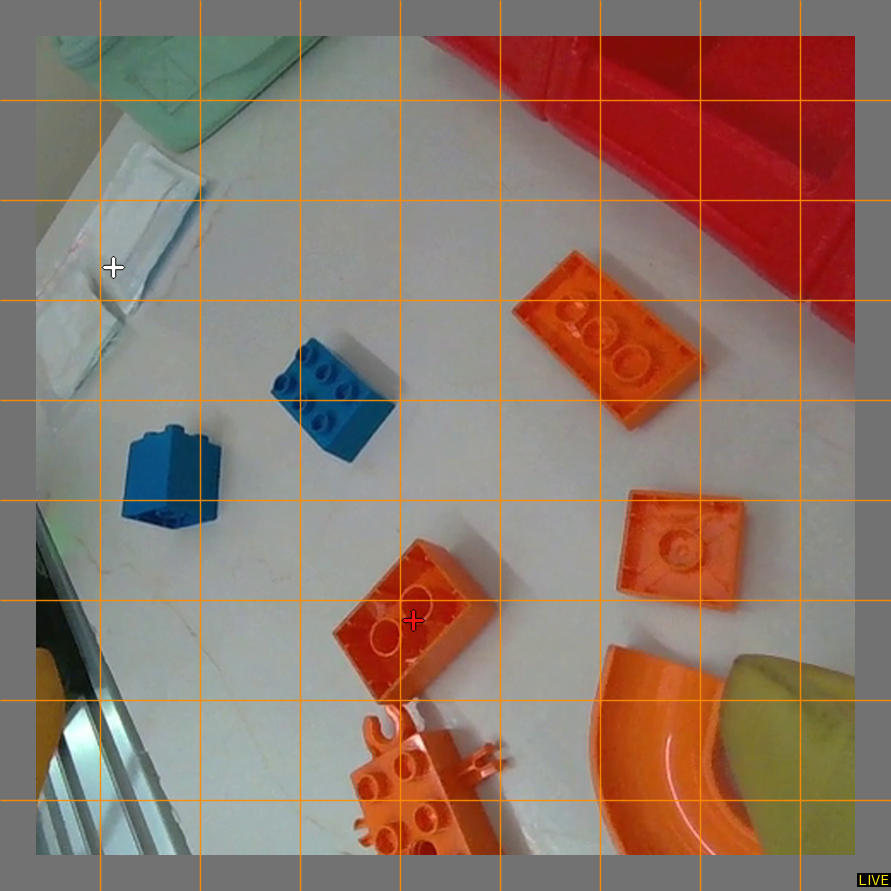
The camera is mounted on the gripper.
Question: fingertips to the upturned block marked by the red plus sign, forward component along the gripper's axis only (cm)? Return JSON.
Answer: {"estimate_cm": 11}

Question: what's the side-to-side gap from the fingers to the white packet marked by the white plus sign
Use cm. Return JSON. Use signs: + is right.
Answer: {"right_cm": -19}

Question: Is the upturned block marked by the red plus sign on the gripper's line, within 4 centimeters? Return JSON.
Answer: {"estimate": false}

